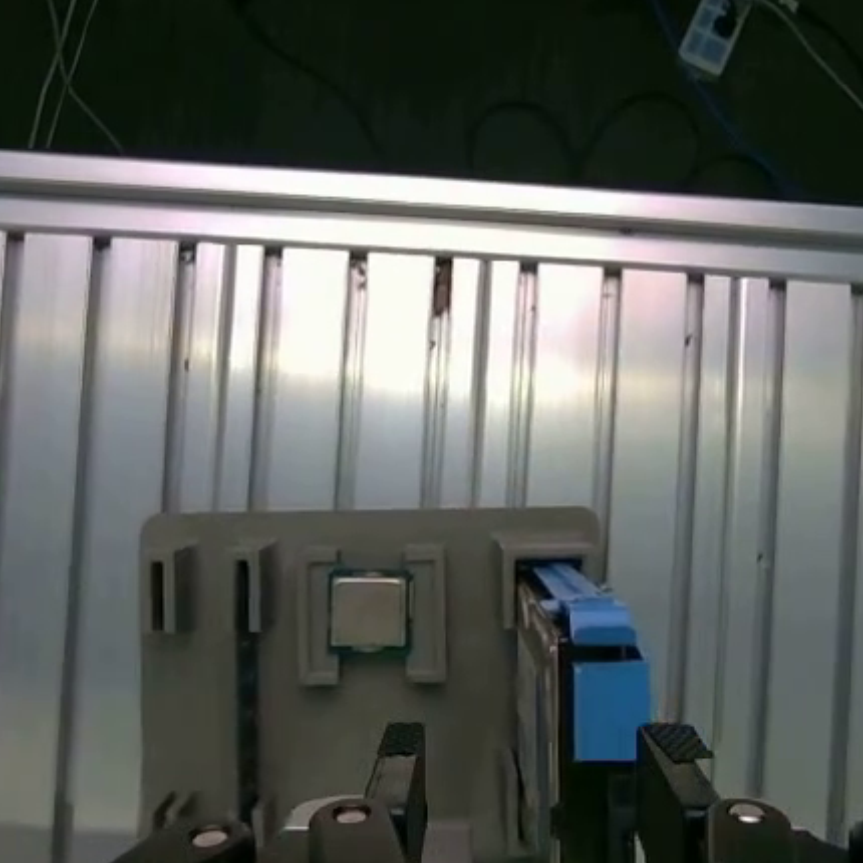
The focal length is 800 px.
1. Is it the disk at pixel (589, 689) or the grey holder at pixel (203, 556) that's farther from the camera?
The grey holder
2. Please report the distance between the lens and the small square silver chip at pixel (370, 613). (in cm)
Approximately 35 centimeters
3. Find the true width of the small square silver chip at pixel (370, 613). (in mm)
Approximately 33 millimeters
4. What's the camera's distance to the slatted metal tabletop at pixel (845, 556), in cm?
Approximately 38 centimeters
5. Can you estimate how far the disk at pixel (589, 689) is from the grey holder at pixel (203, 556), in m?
Approximately 0.21 meters
